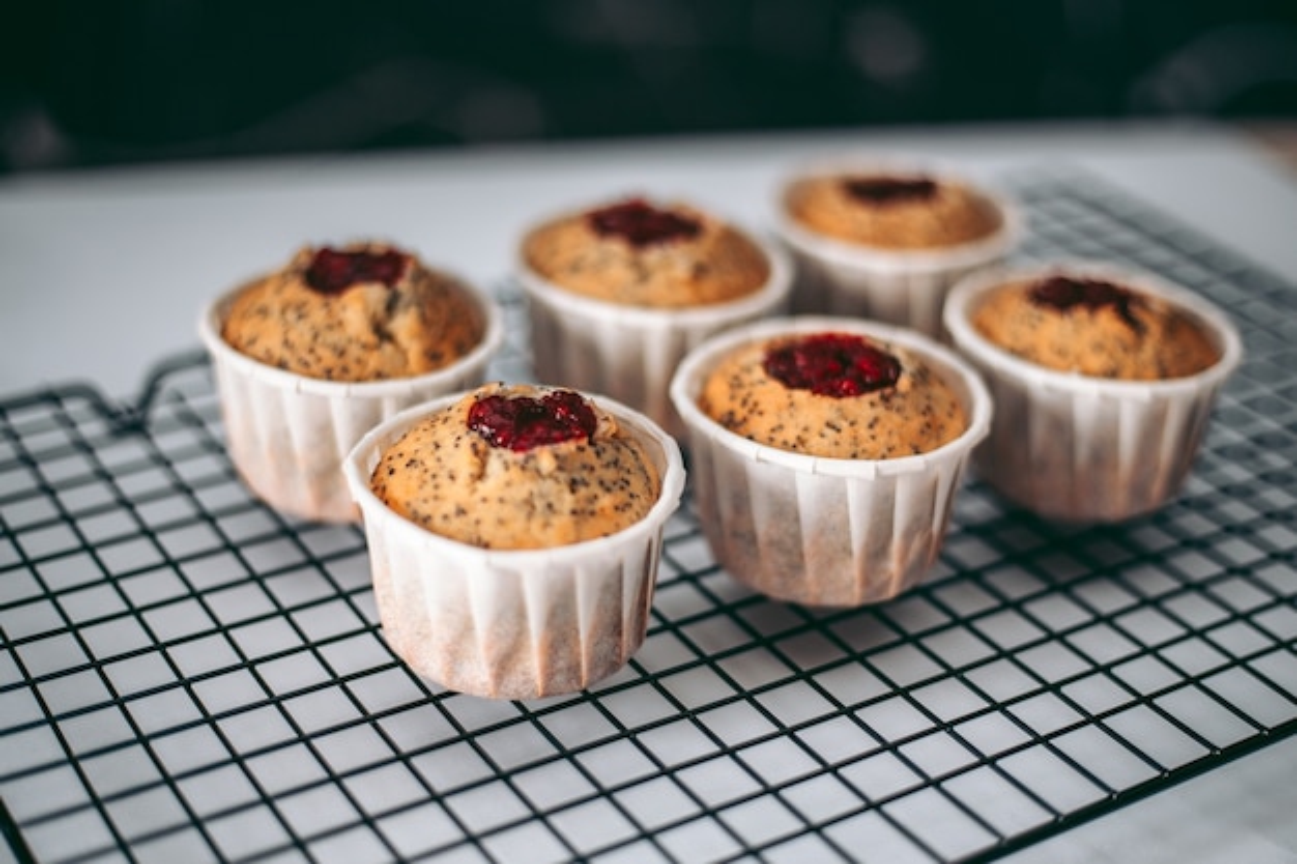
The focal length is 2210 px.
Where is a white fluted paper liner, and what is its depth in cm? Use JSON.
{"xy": [519, 587], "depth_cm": 44.4}
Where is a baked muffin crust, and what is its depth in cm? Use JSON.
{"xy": [516, 479], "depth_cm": 45.1}
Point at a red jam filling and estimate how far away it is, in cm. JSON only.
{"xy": [833, 365], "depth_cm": 49.6}
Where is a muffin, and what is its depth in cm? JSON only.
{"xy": [514, 537], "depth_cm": 44.6}
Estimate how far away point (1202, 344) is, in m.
0.55
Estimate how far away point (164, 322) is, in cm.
64.7
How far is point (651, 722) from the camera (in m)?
0.47
